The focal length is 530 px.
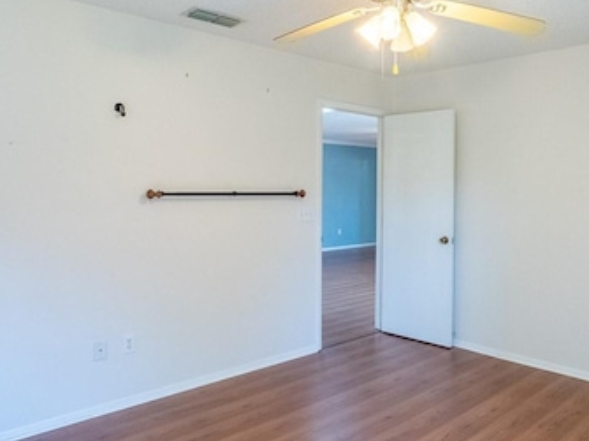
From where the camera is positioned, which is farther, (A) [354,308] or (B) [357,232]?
(B) [357,232]

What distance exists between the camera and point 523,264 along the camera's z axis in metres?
3.83

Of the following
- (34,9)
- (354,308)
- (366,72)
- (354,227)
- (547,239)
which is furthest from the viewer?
(354,227)

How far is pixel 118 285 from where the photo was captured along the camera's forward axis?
349 centimetres

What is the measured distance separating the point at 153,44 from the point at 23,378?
2.05 meters

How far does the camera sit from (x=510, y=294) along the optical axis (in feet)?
12.9

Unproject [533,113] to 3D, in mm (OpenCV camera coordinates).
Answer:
(1814, -813, 3702)

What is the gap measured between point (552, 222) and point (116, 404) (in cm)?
313

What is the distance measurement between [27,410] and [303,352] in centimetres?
184

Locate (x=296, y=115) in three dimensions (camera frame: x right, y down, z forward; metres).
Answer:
(0.04, -0.83, 4.17)

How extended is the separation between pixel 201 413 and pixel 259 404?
34cm

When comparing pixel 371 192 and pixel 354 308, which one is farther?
pixel 371 192

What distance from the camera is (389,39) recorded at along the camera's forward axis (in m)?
2.19

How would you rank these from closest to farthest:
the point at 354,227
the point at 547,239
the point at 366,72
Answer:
1. the point at 547,239
2. the point at 366,72
3. the point at 354,227

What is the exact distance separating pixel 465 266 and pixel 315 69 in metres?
2.05

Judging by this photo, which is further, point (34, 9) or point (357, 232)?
point (357, 232)

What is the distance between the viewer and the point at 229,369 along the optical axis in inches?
156

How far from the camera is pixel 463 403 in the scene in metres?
3.23

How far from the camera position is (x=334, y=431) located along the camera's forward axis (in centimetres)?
300

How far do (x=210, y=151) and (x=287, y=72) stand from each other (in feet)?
2.96

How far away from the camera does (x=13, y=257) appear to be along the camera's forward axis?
3147 mm

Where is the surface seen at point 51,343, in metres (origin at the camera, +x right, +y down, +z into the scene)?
(-1.29, 0.67, 3.29)

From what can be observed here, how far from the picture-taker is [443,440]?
2784 mm
